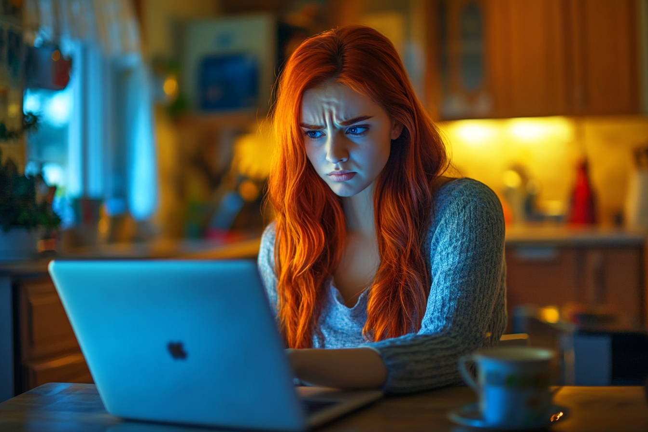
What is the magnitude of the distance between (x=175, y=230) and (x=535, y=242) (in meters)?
1.93

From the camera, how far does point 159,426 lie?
2.42 feet

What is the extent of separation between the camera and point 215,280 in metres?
0.63

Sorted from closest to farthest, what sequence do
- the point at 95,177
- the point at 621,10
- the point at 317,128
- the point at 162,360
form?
the point at 162,360 → the point at 317,128 → the point at 95,177 → the point at 621,10

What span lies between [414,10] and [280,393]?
3.53m

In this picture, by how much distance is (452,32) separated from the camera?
12.2 ft

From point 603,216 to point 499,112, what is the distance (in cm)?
88

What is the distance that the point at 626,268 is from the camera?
123 inches

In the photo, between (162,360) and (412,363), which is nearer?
(162,360)

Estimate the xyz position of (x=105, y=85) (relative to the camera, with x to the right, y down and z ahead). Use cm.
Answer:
(-105, -62, 300)

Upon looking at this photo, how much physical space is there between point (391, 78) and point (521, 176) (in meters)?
2.81

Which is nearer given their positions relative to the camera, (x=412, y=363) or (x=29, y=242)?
(x=412, y=363)

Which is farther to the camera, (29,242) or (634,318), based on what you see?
(634,318)

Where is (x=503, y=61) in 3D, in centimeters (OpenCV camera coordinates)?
(104, -90, 363)

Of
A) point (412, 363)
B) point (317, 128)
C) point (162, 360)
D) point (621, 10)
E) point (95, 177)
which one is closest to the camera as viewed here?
point (162, 360)

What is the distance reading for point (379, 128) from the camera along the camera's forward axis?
117 centimetres

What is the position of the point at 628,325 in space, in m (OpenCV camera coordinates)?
(1.06, 0.38, 2.18)

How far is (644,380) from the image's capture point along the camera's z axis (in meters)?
1.93

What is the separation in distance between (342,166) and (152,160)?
2195 mm

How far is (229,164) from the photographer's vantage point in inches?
145

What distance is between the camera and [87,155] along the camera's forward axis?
289 centimetres

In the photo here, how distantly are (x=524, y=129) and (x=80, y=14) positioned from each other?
8.44 feet

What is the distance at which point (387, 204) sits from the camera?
1.24 meters
